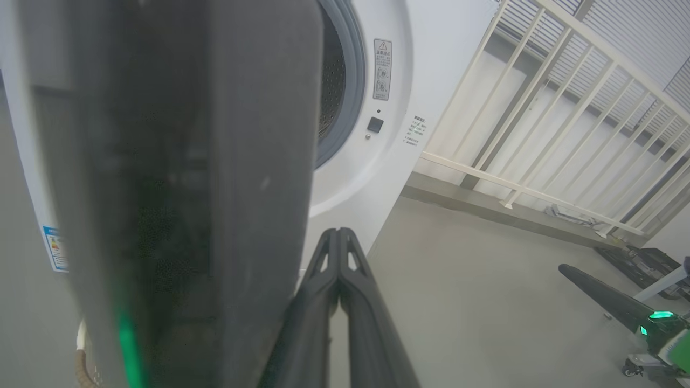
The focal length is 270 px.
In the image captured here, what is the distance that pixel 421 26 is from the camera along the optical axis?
13.72 inches

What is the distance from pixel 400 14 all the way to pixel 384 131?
0.159 metres

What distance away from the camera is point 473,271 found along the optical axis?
36.53 inches

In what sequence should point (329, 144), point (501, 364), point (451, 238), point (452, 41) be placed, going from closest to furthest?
point (452, 41)
point (329, 144)
point (501, 364)
point (451, 238)

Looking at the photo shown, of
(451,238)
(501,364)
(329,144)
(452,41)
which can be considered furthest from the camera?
(451,238)

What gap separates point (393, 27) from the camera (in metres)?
0.350

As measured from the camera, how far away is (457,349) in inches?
25.47

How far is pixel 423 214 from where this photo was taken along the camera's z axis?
1153 mm

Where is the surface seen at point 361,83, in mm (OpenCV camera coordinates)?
(26, -153, 393)

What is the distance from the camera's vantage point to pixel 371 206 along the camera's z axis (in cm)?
48.3

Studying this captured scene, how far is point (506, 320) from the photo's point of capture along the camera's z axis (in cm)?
78.4

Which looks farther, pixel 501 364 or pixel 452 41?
pixel 501 364

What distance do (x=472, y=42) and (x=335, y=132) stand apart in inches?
8.92

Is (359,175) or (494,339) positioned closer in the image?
(359,175)

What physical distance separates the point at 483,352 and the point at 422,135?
0.599 meters

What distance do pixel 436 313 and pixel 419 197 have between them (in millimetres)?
642

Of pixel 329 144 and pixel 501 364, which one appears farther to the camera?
pixel 501 364

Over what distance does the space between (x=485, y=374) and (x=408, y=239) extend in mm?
444

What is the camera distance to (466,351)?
65.1 centimetres

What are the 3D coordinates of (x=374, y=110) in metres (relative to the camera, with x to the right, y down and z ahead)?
(0.047, -0.117, 0.409)

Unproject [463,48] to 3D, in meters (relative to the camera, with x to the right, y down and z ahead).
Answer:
(0.160, -0.186, 0.354)

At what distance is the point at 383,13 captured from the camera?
342mm

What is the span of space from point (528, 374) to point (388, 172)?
65.8cm
